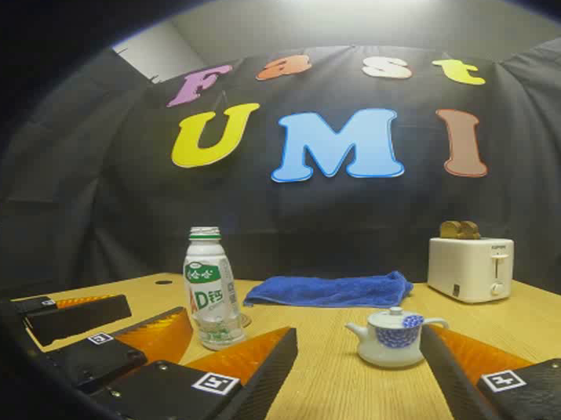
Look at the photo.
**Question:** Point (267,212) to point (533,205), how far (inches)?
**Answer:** about 36.2 in

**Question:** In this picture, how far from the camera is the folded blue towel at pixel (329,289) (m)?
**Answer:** about 0.485 m

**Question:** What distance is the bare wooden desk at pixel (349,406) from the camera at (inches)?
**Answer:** about 5.1 in

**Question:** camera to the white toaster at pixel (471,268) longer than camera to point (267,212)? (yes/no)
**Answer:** no

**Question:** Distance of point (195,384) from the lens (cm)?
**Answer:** about 6.1 cm

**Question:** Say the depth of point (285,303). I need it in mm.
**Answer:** about 461 mm

